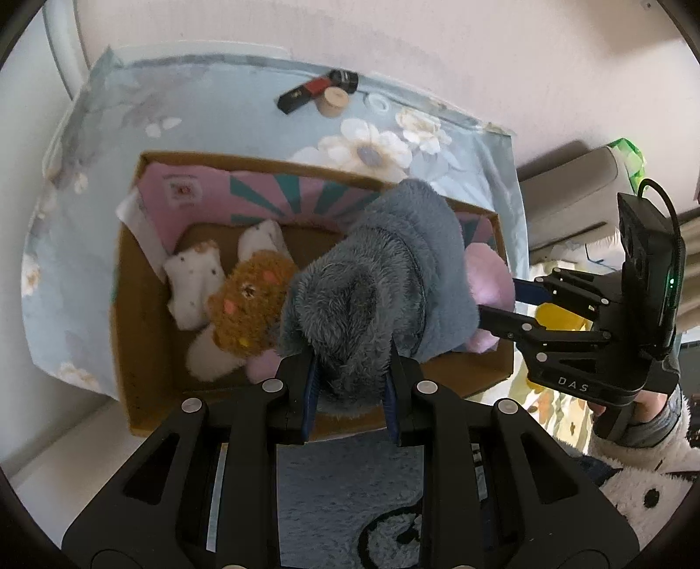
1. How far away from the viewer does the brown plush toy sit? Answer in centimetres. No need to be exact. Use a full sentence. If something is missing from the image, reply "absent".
The camera is separated from the brown plush toy by 18 centimeters.
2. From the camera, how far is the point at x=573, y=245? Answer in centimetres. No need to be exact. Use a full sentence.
Along the camera's viewing axis, the point at x=573, y=245 is 61 centimeters out.
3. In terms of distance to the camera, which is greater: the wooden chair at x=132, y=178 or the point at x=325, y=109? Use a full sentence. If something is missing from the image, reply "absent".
absent
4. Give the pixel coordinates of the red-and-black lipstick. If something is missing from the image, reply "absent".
x=306, y=92
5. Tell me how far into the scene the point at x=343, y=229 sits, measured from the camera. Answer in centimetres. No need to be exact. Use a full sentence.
The point at x=343, y=229 is at a depth of 28 centimeters.
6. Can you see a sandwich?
nope
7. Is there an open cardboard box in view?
yep
